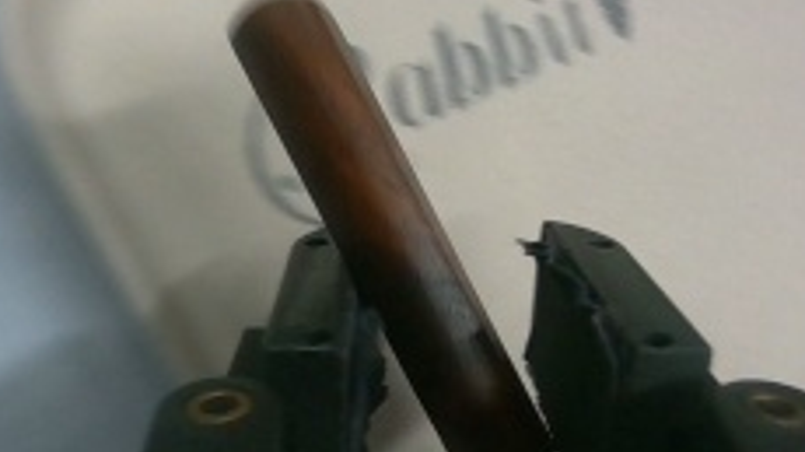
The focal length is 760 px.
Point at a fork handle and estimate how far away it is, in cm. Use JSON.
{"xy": [411, 278], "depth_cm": 8.5}
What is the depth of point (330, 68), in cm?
8.4
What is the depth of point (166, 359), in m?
0.105
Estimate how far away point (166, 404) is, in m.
0.071
